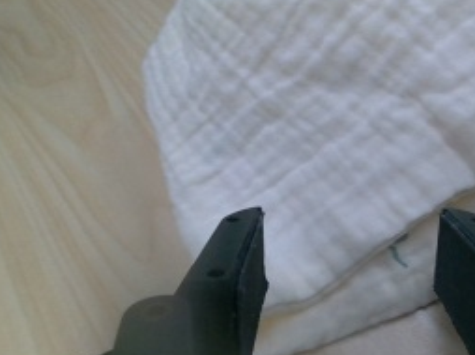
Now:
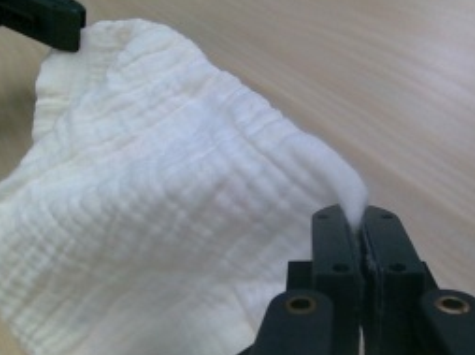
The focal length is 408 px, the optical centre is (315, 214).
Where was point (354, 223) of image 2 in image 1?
moved
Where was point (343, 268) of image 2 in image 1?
on the gripper
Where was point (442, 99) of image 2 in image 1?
out of view
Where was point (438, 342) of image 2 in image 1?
on the gripper
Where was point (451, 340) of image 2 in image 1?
on the gripper
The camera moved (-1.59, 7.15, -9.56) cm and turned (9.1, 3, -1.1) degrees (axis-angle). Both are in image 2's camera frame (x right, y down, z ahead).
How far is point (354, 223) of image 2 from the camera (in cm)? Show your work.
Same point in image 1: it moved, so can't triangulate
Depth by eye ≈ 10.3 cm
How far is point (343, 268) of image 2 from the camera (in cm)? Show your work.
Same point in image 1: it moves with the camera, so can't triangulate
Depth by eye ≈ 8.0 cm
